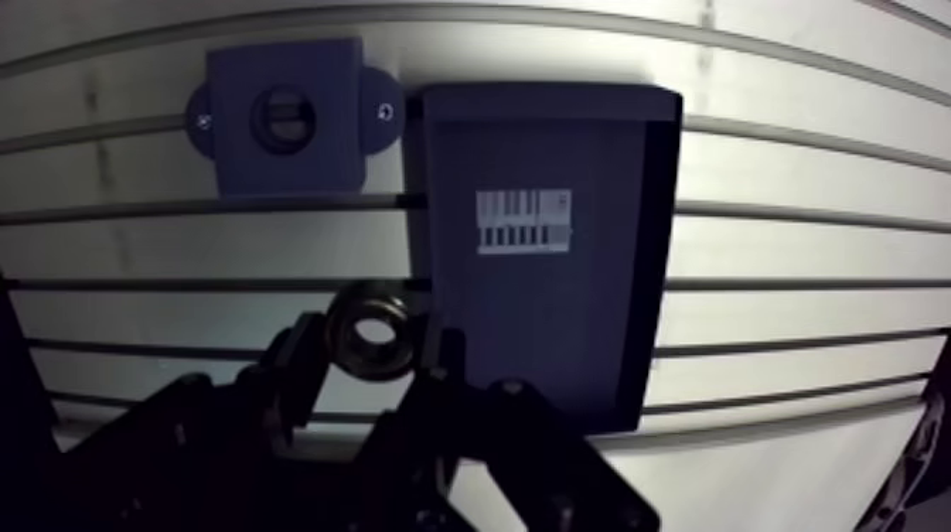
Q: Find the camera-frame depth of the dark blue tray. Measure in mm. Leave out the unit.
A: 289
